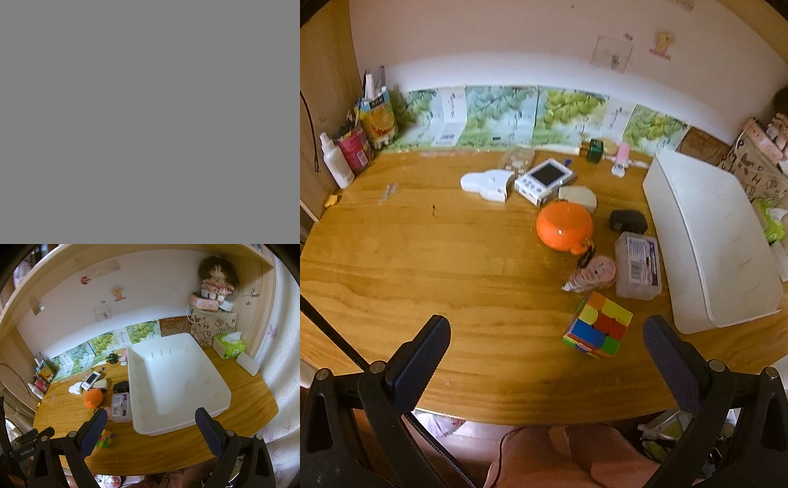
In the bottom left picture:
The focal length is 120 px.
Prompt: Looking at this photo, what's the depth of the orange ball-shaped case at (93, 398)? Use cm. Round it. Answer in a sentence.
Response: The orange ball-shaped case at (93, 398) has a depth from the camera of 39 cm.

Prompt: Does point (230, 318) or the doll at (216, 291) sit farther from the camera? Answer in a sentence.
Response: When point (230, 318) and the doll at (216, 291) are compared by camera distance, the farther is point (230, 318).

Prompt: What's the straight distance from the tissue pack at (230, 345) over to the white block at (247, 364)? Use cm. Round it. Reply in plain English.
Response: Straight-line distance, the tissue pack at (230, 345) to the white block at (247, 364): 12 cm.

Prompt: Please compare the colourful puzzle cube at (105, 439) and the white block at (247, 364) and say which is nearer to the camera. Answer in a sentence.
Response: Looking at the colourful puzzle cube at (105, 439) and the white block at (247, 364), the camera sits closer to the colourful puzzle cube.

